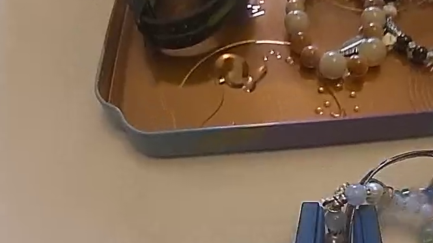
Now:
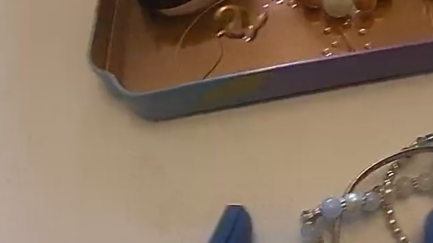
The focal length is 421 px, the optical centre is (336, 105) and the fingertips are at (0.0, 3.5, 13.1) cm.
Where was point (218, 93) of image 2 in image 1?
[218, 141]
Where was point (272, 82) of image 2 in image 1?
[269, 135]
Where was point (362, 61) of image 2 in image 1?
[352, 125]
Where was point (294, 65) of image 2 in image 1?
[291, 123]
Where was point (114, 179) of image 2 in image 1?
[111, 210]
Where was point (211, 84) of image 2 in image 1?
[213, 133]
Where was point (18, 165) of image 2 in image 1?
[11, 183]
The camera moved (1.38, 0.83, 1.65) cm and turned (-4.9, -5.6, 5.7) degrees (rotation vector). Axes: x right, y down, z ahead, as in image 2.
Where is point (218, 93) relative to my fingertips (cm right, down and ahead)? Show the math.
Same point in image 1: (218, 141)
Lens distortion: small
Without the rotation = (218, 141) rotated by (4.9, 5.6, -5.7) degrees = (264, 114)
Parallax in x = 264 - 218 = 46 px
Pixels from centre = 264 - 336 = -72 px
Depth = (focal length * move right - pixels from centre * move ahead) / parallax = (421 * 1.38 - (-72) * 1.65) / 46 = (580.98 - (-118.8)) / 46 = 699.78 / 46 = 15.2 cm
Right of the camera = (x - centre x) * depth / focal length = (218 - 336) * 15.2 / 421 = -4.3 cm
Down from the camera = (y - centre y) * depth / focal length = (93 - 105) * 15.2 / 421 = -0.4 cm
Offset = (right, down, depth) - fingertips = (-4.3, -0.4, 15.2) - (0.0, 3.5, 13.1) = (-4.3, -3.9, 2.1) cm
Between the fingers? no
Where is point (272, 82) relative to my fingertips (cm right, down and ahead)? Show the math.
Same point in image 1: (269, 135)
Lens distortion: small
Without the rotation = (269, 135) rotated by (4.9, 5.6, -5.7) degrees = (312, 103)
Parallax in x = 312 - 272 = 40 px
Pixels from centre = 312 - 336 = -24 px
Depth = (focal length * move right - pixels from centre * move ahead) / parallax = (421 * 1.38 - (-24) * 1.65) / 40 = (580.98 - (-39.6)) / 40 = 620.58 / 40 = 15.5 cm
Right of the camera = (x - centre x) * depth / focal length = (272 - 336) * 15.5 / 421 = -2.4 cm
Down from the camera = (y - centre y) * depth / focal length = (82 - 105) * 15.5 / 421 = -0.8 cm
Offset = (right, down, depth) - fingertips = (-2.4, -0.8, 15.5) - (0.0, 3.5, 13.1) = (-2.4, -4.3, 2.4) cm
Between the fingers? no
